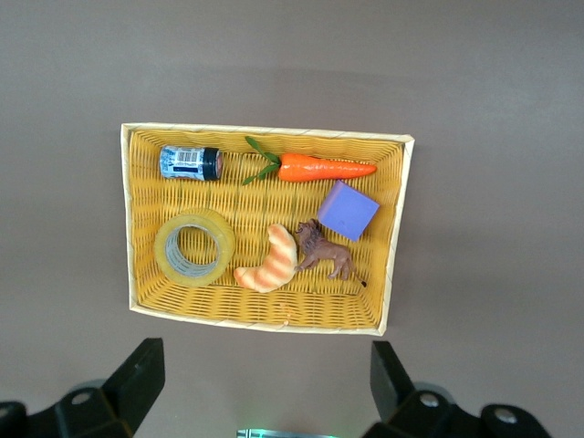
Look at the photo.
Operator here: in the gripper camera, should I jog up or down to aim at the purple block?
up

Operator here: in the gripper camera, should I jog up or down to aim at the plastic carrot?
up

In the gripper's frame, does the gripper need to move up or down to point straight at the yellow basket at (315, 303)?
down

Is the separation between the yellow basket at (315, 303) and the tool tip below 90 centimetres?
yes

